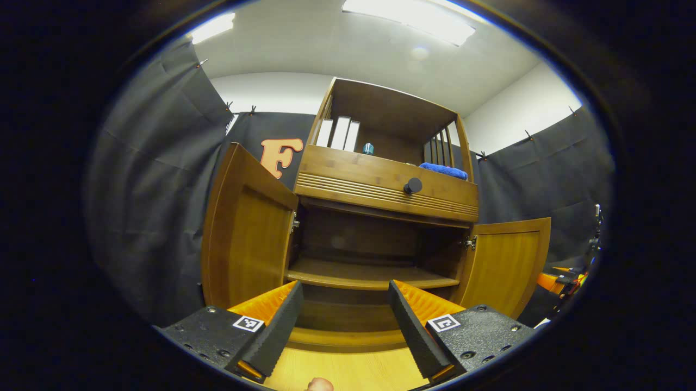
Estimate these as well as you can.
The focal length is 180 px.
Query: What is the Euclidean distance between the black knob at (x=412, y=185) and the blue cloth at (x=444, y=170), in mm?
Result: 164 mm
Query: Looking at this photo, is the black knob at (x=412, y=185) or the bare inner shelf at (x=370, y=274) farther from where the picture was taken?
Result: the bare inner shelf
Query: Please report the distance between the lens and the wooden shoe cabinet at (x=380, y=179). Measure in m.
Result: 0.406 m
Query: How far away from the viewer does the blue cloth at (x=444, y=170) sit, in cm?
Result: 44.2 cm
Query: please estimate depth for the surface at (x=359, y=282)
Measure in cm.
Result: 39.5 cm
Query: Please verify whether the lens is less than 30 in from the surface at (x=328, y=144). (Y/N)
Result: Y
